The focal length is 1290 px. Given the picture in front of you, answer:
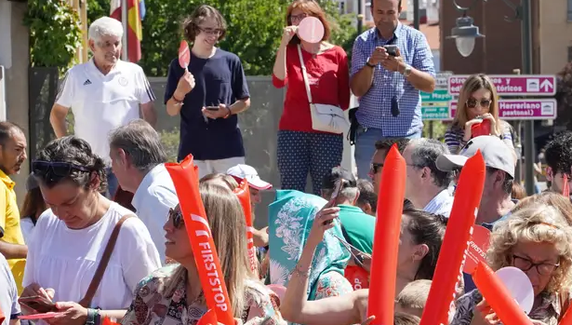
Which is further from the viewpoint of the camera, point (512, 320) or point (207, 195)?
point (207, 195)

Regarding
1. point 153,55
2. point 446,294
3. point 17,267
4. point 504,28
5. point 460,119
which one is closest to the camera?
point 446,294

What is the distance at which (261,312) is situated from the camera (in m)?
4.85

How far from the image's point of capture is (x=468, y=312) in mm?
4989

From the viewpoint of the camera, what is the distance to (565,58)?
7662cm

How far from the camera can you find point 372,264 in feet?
12.5

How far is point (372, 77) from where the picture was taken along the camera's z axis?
30.6 ft

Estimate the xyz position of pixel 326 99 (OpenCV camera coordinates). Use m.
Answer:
(0.30, -0.46, 9.45)

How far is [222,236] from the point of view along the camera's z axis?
4940mm

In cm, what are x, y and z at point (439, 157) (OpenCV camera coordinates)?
(82, -2, 686)

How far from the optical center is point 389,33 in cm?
938

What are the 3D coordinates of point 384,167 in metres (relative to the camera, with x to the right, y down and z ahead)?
(0.29, 0.01, 3.82)

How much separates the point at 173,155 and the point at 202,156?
3.40m

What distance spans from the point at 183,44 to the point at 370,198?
6.59 feet

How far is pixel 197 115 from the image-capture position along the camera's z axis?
991 centimetres

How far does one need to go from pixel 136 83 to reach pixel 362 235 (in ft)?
14.1

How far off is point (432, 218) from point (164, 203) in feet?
5.13

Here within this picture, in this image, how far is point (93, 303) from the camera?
224 inches

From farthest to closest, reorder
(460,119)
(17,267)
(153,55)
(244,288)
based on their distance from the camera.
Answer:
1. (153,55)
2. (460,119)
3. (17,267)
4. (244,288)

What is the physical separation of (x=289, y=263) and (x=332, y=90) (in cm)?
307

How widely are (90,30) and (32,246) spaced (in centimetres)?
424

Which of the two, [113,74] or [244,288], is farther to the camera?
[113,74]

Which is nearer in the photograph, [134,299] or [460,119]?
[134,299]
